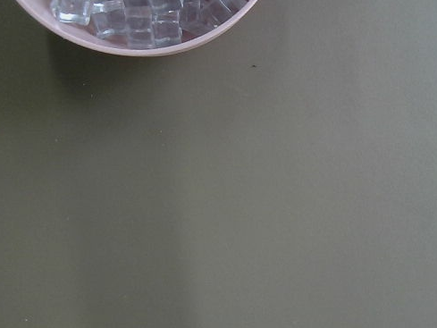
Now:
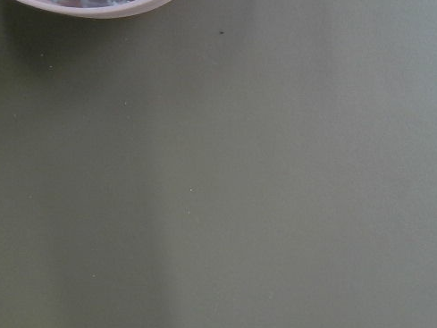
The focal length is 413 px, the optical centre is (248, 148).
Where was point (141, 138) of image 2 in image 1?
[175, 165]
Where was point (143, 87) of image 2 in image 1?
[178, 116]
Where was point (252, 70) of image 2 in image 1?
[282, 102]
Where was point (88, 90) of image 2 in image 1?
[126, 118]
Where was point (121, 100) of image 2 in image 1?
[157, 128]
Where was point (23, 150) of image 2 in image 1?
[63, 174]
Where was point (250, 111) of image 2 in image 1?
[280, 141]
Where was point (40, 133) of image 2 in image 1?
[80, 158]
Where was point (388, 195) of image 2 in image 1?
[412, 226]
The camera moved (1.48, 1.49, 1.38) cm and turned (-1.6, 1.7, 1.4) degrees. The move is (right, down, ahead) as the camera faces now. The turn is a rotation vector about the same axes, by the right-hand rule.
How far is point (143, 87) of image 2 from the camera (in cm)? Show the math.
Same point in image 1: (178, 116)
Lens distortion: small
Corrected for the turn = (178, 116) rotated by (1.6, -1.7, -1.4) degrees = (164, 106)
Disparity in x = 164 - 143 = 21 px
Pixels from centre = 164 - 248 = -84 px
Depth = (focal length × move right - pixels from centre × move ahead) / disparity = (413 × 1.48 - (-84) × 1.38) / 21 = (611.24 - (-115.92)) / 21 = 727.16 / 21 = 34.6 cm
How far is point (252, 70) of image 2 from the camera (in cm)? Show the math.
Same point in image 1: (282, 102)
Lens distortion: small
Corrected for the turn = (282, 102) rotated by (1.6, -1.7, -1.4) degrees = (269, 90)
Disparity in y = 90 - 70 = 20 px
Pixels from centre = 90 - 148 = -58 px
Depth = (focal length × move down - pixels from centre × move ahead) / disparity = (413 × 1.49 - (-58) × 1.38) / 20 = (615.37 - (-80.04)) / 20 = 695.41 / 20 = 34.8 cm
